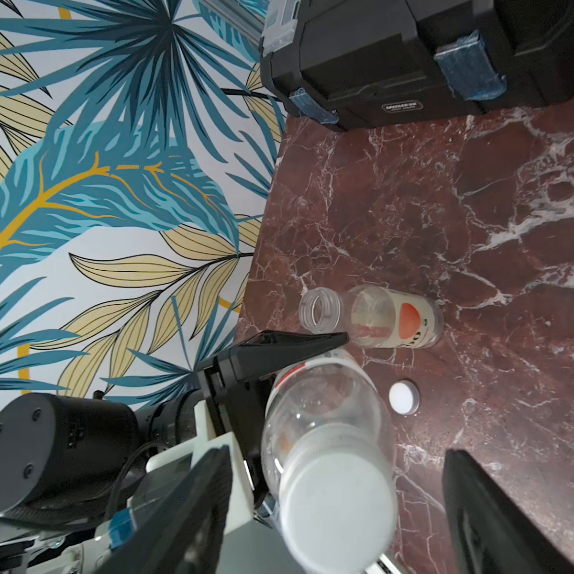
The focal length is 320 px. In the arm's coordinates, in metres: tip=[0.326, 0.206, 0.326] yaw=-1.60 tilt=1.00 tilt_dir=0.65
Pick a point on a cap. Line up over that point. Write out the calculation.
Cap: at (336, 511)
Spot straight below the gripper: (355, 460)
Offset right in the image ~ -0.006 m
Offset up in the image ~ -0.014 m
Image right, in the arm's axes = (cos(yaw), sin(yaw)) = (cos(-1.60), sin(-1.60)) = (-0.029, -1.000)
Image up, in the arm's axes = (-sin(yaw), cos(yaw)) = (1.000, -0.029)
Move = offset right * image right + offset up * image up = -0.006 * (-0.029, -1.000) + (-0.014) * (1.000, -0.029) = (-0.014, 0.006) m
Target = tip + move = (0.326, 0.206) + (-0.014, 0.006) = (0.312, 0.212) m
Distance to move = sqrt((-0.014)**2 + 0.006**2) = 0.015 m
Lined up to begin with (within 0.02 m)? 0.015 < 0.02, so yes
